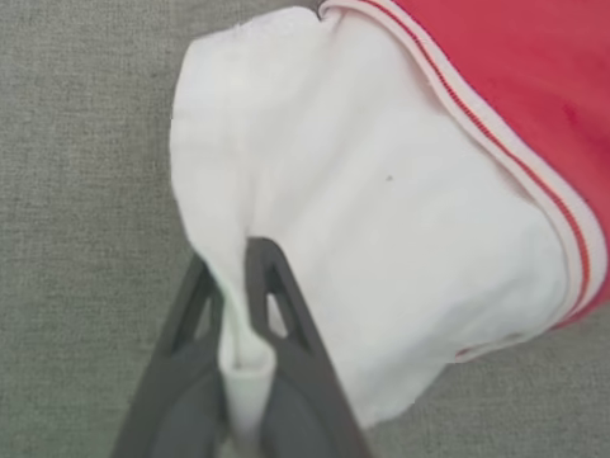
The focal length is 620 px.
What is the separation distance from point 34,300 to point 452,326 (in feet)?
0.379

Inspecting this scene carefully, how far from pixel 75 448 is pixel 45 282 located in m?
0.047

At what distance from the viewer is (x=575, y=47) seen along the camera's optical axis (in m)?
0.207

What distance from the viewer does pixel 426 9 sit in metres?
0.211

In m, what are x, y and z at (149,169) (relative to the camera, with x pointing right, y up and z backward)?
(-0.050, 0.019, -0.194)

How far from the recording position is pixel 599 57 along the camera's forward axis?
0.207 metres

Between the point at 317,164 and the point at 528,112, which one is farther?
the point at 528,112

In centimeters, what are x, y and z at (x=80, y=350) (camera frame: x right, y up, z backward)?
(-6.4, -3.5, -17.8)

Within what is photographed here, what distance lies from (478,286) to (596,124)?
75 mm

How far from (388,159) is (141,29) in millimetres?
108

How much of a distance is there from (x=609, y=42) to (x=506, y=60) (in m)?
0.042

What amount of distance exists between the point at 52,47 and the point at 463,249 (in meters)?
0.147

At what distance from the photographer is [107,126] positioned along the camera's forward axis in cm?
19.5

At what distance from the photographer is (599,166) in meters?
0.186

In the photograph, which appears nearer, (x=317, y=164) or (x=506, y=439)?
(x=317, y=164)

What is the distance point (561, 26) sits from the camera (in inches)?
8.54

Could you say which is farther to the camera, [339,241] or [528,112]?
[528,112]

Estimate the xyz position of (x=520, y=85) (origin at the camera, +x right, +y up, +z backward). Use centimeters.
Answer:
(6.5, 4.4, -19.1)

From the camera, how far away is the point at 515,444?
19.8 centimetres

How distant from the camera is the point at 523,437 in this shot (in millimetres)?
199

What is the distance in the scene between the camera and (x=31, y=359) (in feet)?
0.574
